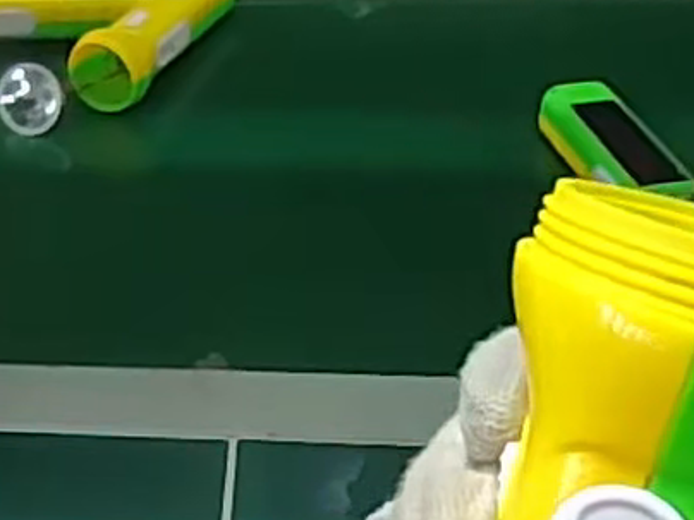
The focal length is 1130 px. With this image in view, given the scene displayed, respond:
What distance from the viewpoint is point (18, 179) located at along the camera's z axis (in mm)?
715

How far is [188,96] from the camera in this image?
0.760 metres

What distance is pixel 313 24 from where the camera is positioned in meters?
0.837

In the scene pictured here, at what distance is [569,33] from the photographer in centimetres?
84.1

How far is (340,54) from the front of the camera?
830mm

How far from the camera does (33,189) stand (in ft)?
2.364

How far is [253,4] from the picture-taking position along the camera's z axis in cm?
83.1
